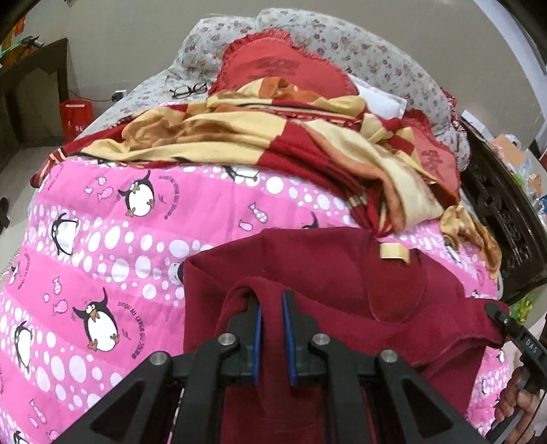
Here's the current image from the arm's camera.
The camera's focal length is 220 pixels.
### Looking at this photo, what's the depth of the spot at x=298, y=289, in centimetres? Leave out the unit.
18.1

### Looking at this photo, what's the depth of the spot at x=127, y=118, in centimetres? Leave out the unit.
31.3

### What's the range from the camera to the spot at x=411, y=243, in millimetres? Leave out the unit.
265

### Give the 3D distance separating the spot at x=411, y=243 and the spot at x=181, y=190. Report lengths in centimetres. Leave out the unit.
29.7

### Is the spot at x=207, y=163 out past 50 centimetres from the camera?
No.

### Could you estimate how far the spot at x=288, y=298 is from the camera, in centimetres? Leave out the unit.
10.3

